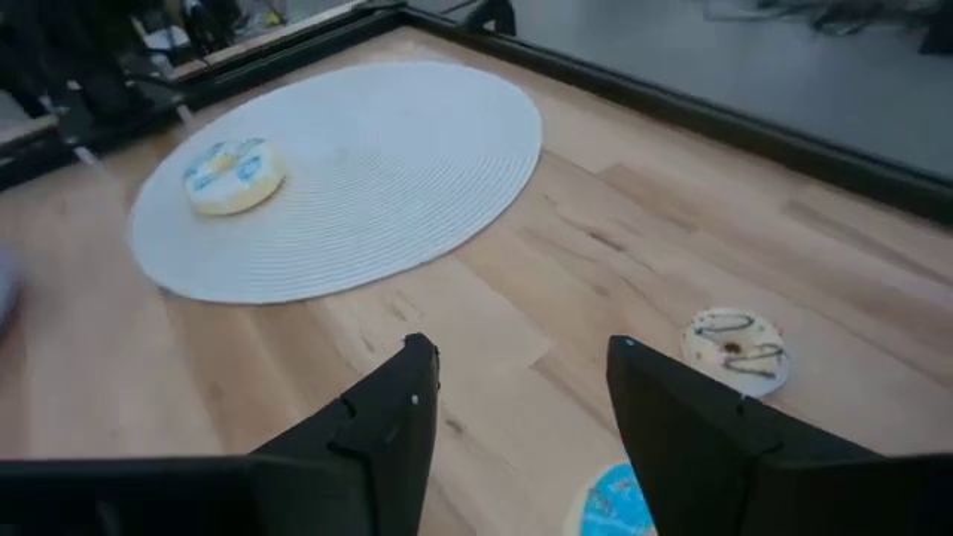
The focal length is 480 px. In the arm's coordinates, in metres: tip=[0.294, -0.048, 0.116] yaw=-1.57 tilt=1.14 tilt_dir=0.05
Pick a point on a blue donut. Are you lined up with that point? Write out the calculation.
Blue donut: pixel (618, 499)
Where the gripper would land if lowered vertically: (541, 532)
Gap right in the image ≈ 0.030 m
Gap up in the image ≈ 0.002 m
Image right, in the arm's axes = (cos(yaw), sin(yaw)) = (cos(-1.57), sin(-1.57)) = (0.001, -1.000)
Image up, in the arm's axes = (-sin(yaw), cos(yaw)) = (1.000, 0.001)
Move = gap right * image right + gap up * image up = 0.030 * (0.001, -1.000) + 0.002 * (1.000, 0.001) = (0.002, -0.030) m
Target = tip + move = (0.294, -0.048) + (0.002, -0.030) = (0.296, -0.078) m
Distance to move = sqrt(0.002^2 + (-0.030)^2) = 0.030 m
Lined up (within 0.02 m)? 0.030 >= 0.02, so no
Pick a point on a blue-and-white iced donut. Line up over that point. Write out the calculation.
Blue-and-white iced donut: pixel (236, 176)
Where the gripper would land if lowered vertically: (541, 532)
Gap right in the image ≈ -0.220 m
Gap up in the image ≈ 0.260 m
Image right, in the arm's axes = (cos(yaw), sin(yaw)) = (cos(-1.57), sin(-1.57)) = (0.001, -1.000)
Image up, in the arm's axes = (-sin(yaw), cos(yaw)) = (1.000, 0.001)
Move = gap right * image right + gap up * image up = -0.220 * (0.001, -1.000) + 0.260 * (1.000, 0.001) = (0.260, 0.220) m
Target = tip + move = (0.294, -0.048) + (0.260, 0.220) = (0.554, 0.172) m
Distance to move = sqrt(0.260^2 + 0.220^2) = 0.341 m
Lined up before the move (within 0.02 m)? 0.341 >= 0.02, so no
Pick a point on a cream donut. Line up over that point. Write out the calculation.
Cream donut: pixel (733, 350)
Where the gripper would land if lowered vertically: (541, 532)
Gap right in the image ≈ 0.100 m
Gap up in the image ≈ 0.072 m
Image right, in the arm's axes = (cos(yaw), sin(yaw)) = (cos(-1.57), sin(-1.57)) = (0.001, -1.000)
Image up, in the arm's axes = (-sin(yaw), cos(yaw)) = (1.000, 0.001)
Move = gap right * image right + gap up * image up = 0.100 * (0.001, -1.000) + 0.072 * (1.000, 0.001) = (0.072, -0.100) m
Target = tip + move = (0.294, -0.048) + (0.072, -0.100) = (0.366, -0.148) m
Distance to move = sqrt(0.072^2 + (-0.100)^2) = 0.123 m
Lined up before the move (within 0.02 m)? 0.123 >= 0.02, so no
